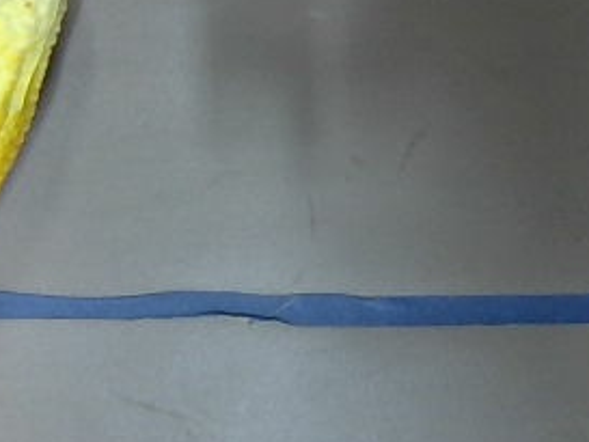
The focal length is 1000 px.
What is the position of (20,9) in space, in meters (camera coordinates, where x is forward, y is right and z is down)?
(0.273, -0.073, -0.057)

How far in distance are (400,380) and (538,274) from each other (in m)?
0.06

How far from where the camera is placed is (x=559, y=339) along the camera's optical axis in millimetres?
313

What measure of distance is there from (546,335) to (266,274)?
0.09m

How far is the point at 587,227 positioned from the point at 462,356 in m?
0.06

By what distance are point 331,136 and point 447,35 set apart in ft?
0.15

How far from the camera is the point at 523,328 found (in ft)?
1.03

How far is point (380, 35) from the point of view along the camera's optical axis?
0.942 ft

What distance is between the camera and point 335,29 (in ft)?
0.94

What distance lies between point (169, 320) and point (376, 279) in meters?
0.07

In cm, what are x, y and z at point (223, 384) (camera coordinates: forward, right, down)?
(32.2, -2.2, 5.1)

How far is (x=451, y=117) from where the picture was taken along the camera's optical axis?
0.29m

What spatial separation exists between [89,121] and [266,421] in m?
0.11

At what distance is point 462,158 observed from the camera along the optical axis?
29.7 centimetres

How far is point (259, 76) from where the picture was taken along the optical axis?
0.29 m

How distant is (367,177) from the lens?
0.30 m

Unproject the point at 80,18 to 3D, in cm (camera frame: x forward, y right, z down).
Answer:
(29.0, -6.1, -5.8)

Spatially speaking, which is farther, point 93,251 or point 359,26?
point 93,251

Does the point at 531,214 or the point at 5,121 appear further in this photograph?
the point at 531,214

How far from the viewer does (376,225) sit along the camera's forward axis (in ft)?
1.00

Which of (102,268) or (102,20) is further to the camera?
(102,268)
